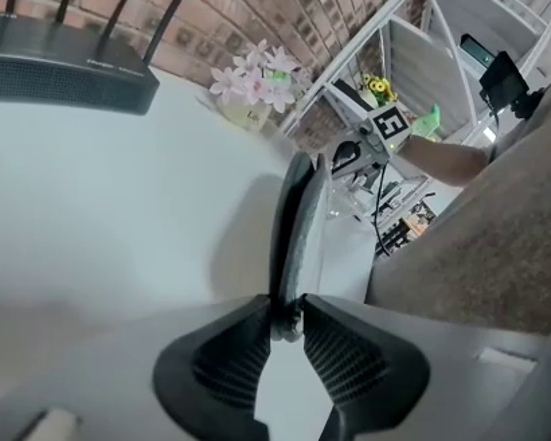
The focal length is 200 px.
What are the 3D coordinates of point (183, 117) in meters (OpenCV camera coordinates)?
(-0.148, -0.160, 0.282)

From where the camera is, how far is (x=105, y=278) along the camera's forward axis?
0.318ft

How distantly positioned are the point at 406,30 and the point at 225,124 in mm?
870

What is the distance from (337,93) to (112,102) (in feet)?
2.506

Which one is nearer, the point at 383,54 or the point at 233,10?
the point at 233,10

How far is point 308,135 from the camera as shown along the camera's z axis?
1118 millimetres

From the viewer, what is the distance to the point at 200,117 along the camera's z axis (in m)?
0.325

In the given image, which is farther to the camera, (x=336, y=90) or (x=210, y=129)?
(x=336, y=90)

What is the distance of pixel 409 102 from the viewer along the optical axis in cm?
113.9

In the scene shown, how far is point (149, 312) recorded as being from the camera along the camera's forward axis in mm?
107

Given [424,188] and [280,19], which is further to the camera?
[424,188]

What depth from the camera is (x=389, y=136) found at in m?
0.324

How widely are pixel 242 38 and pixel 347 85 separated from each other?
1.624ft

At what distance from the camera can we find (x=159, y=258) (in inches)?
5.10

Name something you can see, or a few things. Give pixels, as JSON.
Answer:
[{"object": "slipper", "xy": [299, 215]}]

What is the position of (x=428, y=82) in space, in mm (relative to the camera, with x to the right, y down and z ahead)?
(798, -696, 748)

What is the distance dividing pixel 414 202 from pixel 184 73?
31.65 inches

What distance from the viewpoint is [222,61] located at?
0.431 metres
